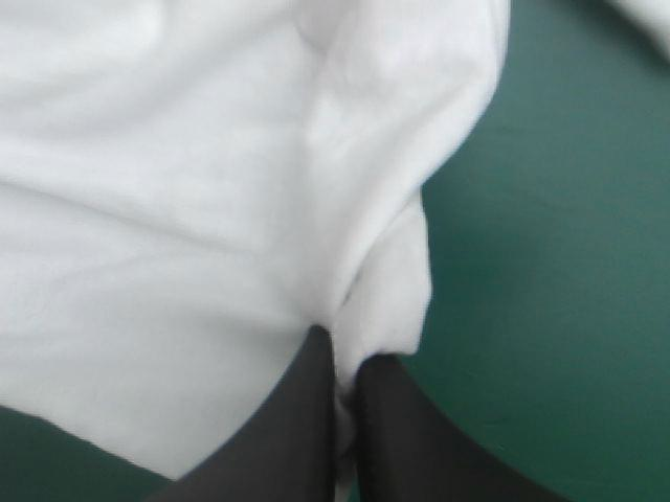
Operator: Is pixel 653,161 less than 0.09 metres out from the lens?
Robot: no
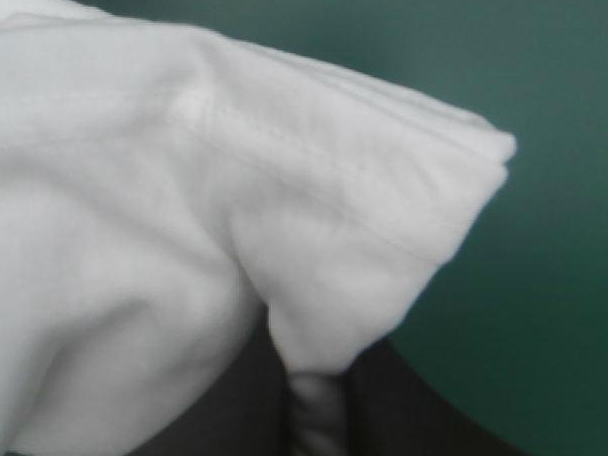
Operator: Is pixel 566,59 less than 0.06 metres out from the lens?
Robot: no
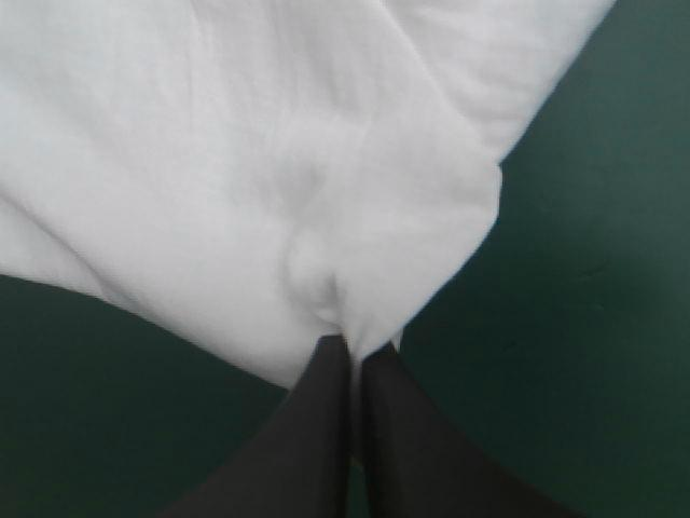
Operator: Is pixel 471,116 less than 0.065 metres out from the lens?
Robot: no
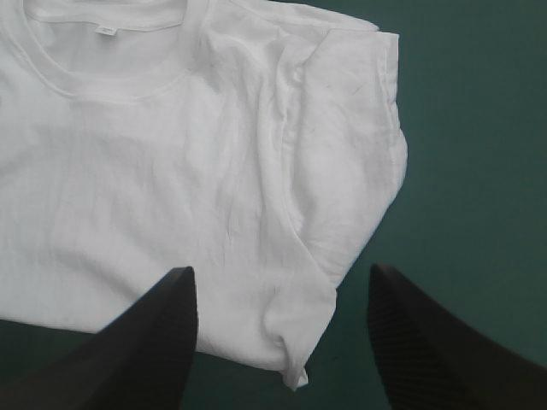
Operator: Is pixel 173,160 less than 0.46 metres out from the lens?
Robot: yes
